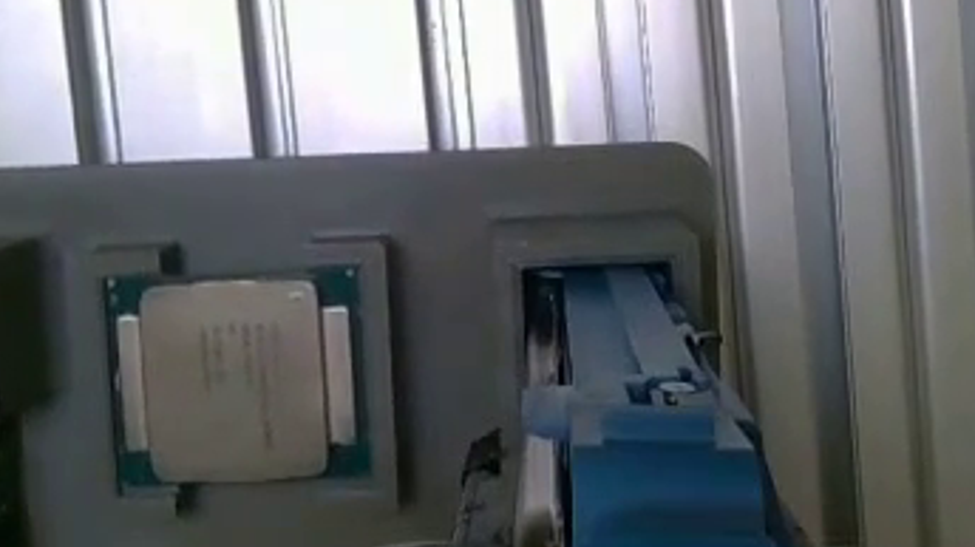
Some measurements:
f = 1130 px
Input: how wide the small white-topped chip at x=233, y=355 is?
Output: 0.037 m.
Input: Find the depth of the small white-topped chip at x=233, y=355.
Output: 0.230 m.
